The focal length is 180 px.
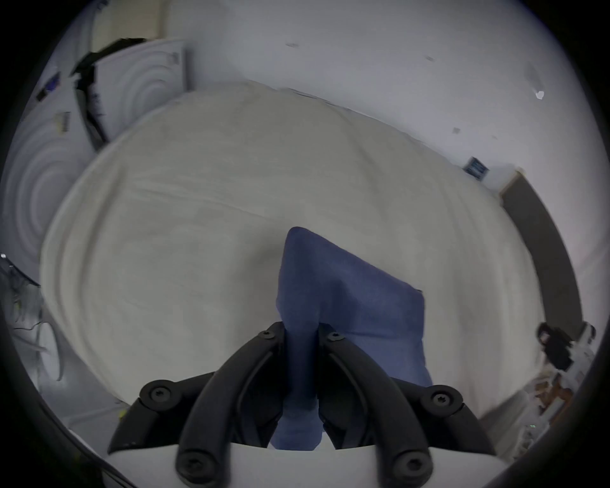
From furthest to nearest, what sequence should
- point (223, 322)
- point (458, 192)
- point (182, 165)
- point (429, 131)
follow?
point (429, 131), point (458, 192), point (182, 165), point (223, 322)

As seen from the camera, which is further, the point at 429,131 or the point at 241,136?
the point at 429,131

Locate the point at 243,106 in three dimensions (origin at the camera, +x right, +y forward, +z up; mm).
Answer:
(-233, 523, 518)

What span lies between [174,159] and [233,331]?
0.41 m

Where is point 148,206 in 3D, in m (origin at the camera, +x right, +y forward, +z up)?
(-0.309, 0.262, 0.075)

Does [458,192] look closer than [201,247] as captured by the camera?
No

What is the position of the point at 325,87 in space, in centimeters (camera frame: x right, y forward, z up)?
(10.2, 69.9, 81.8)

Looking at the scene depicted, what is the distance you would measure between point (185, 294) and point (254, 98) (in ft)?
2.61

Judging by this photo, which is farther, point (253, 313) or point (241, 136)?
point (241, 136)

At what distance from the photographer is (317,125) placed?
50.7cm

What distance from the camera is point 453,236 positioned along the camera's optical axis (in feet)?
1.22

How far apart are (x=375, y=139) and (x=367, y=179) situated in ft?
0.90

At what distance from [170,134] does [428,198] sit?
786 mm

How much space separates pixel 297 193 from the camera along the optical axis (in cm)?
33.0

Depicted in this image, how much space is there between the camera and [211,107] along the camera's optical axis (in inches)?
19.80

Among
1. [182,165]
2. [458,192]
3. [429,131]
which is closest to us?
[182,165]

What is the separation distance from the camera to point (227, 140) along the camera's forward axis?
1.269 ft

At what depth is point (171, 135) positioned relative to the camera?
0.38m

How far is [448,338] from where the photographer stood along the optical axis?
0.24m

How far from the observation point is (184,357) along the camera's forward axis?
0.17m

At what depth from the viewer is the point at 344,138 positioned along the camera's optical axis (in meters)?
0.49

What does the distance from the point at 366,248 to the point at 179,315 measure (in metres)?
0.31

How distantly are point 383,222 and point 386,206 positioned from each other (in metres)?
0.05
